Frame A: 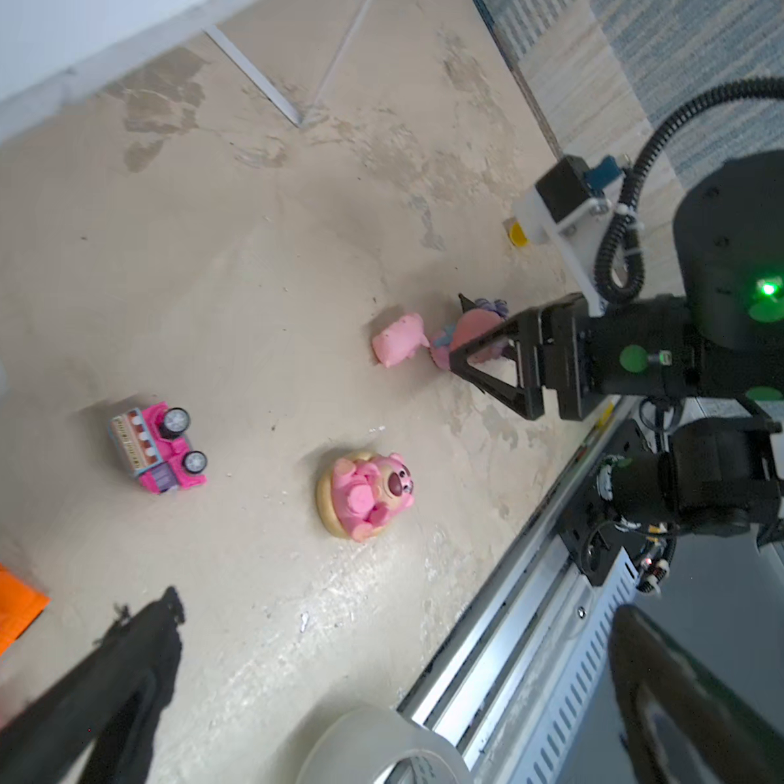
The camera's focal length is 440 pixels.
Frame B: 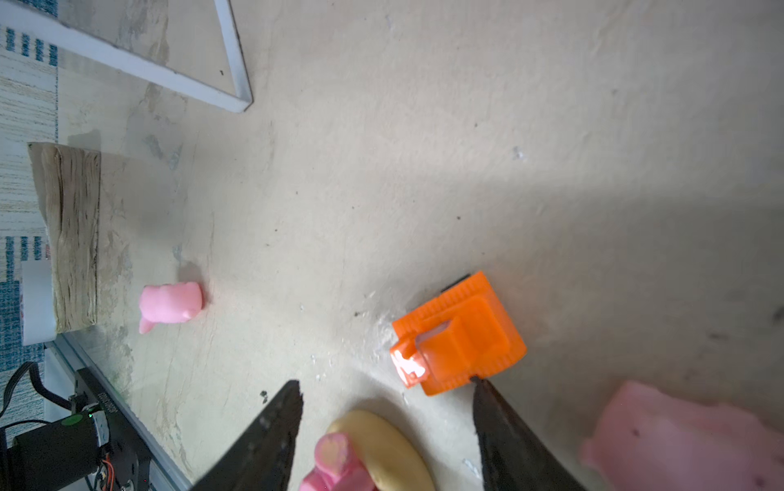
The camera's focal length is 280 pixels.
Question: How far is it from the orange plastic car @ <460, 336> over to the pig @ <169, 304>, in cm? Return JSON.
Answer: {"estimate_cm": 19.8}

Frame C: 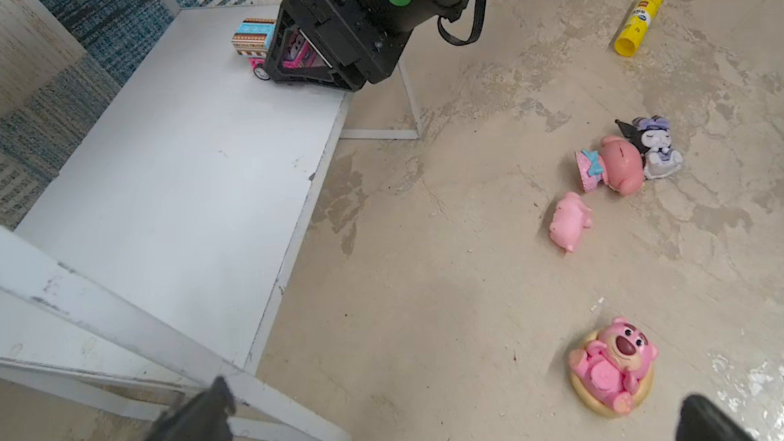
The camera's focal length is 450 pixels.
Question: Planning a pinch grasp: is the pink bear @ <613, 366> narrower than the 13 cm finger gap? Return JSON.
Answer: {"estimate": true}

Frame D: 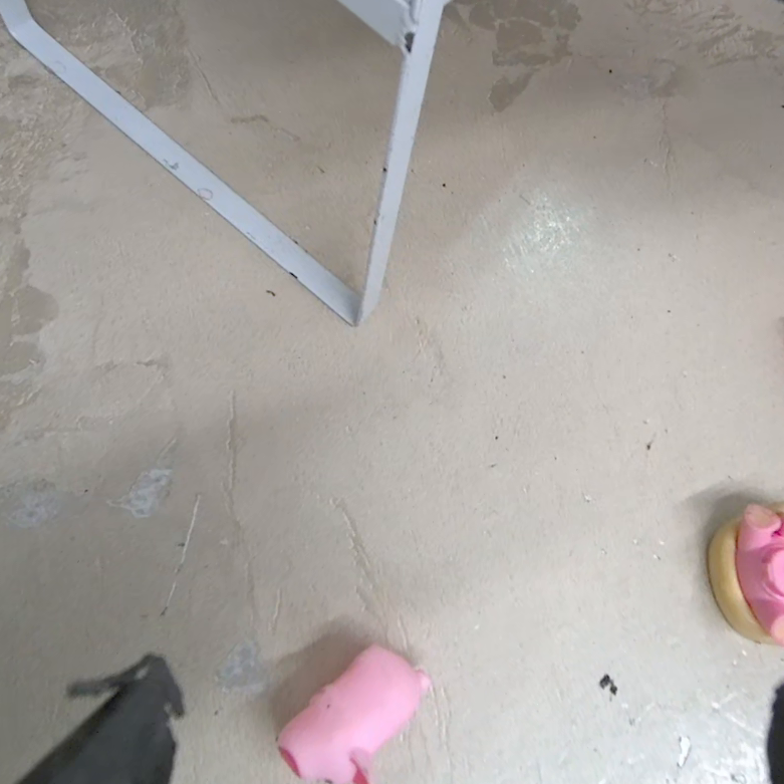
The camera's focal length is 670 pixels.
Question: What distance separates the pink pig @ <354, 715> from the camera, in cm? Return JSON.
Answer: {"estimate_cm": 21.4}

